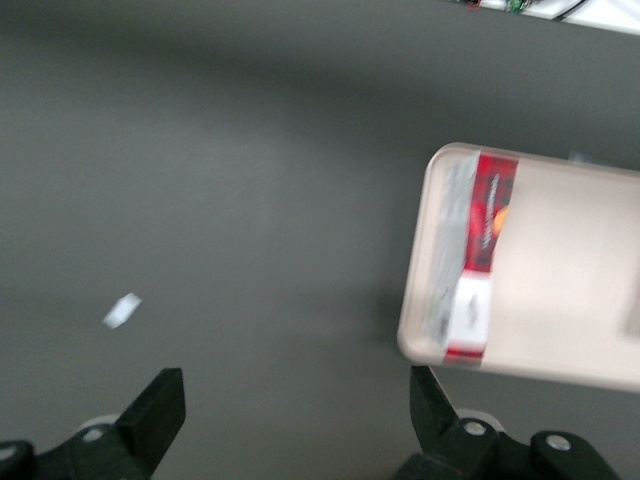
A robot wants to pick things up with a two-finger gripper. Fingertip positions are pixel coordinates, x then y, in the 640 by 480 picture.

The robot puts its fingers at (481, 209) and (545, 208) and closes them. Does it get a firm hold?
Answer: No

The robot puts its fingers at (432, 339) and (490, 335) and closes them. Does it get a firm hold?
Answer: No

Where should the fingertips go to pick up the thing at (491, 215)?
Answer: [[429, 276], [502, 256]]

